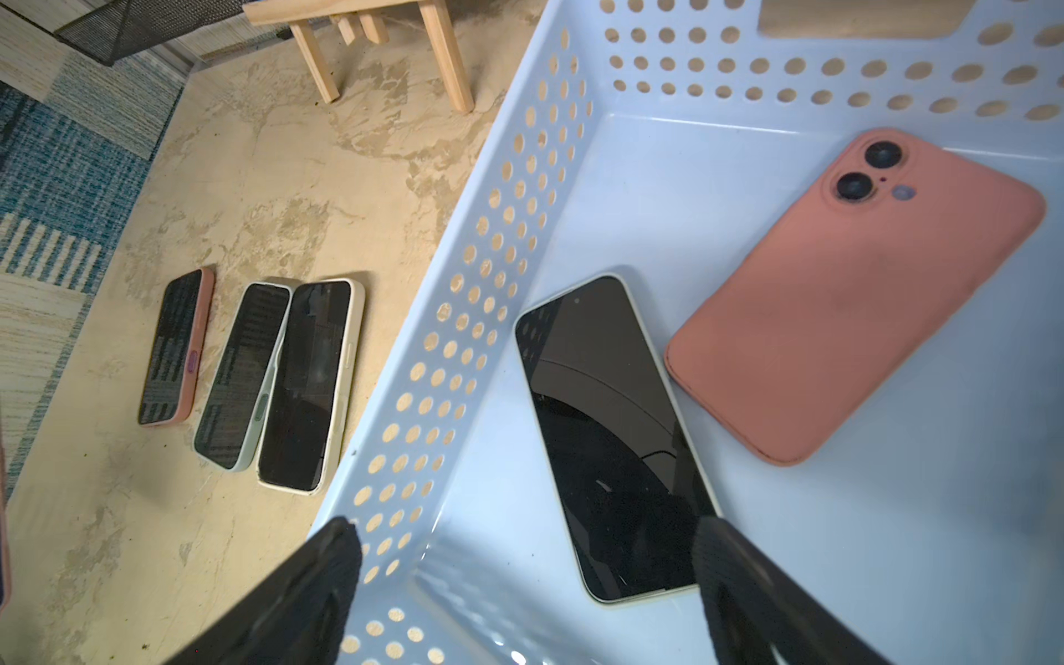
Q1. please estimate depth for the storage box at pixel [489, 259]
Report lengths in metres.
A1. Around 0.200 m.

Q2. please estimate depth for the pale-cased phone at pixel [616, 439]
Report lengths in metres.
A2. Around 0.193 m.

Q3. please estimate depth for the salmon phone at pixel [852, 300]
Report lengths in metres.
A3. Around 0.169 m.

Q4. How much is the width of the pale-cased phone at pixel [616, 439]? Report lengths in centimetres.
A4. 7.0 cm or so.

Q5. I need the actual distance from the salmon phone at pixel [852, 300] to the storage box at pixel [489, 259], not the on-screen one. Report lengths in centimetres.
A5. Just about 17.2 cm.

